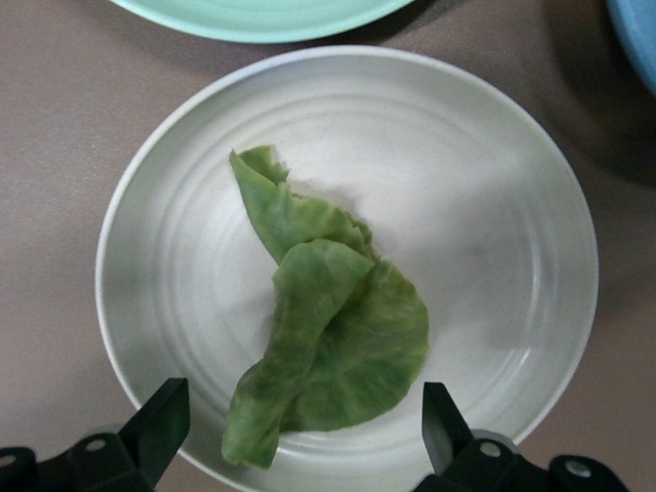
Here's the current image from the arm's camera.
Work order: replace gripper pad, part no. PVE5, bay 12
Q1. Tell me: pixel [146, 194] or the leaf at [304, 411], which is nearer the camera?
A1. pixel [146, 194]

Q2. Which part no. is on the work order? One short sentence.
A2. The part number is PVE5.

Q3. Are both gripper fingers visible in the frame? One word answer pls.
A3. Yes

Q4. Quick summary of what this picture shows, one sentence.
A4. A folded green leaf that looks like lettuce lies on a round white plate on a brownish surface, with two black gripper fingers at the bottom and parts of a mint green and a blue item at the top edge.

Q5. Where along the depth axis is the beige plate at [492, 227], counting from the camera?
A5. 6.4 inches

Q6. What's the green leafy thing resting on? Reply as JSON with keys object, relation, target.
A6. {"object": "green leaf", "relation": "on", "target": "white plate"}

